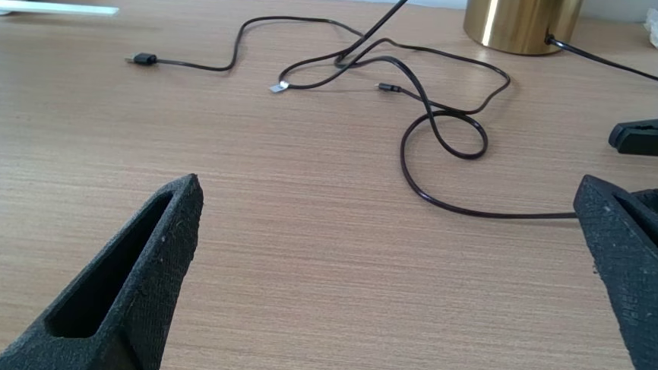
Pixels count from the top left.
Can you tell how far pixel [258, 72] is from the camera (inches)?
19 in.
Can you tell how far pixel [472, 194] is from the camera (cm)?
36 cm.
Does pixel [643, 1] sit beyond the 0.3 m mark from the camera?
Yep.
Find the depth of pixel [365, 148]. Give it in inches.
16 in.
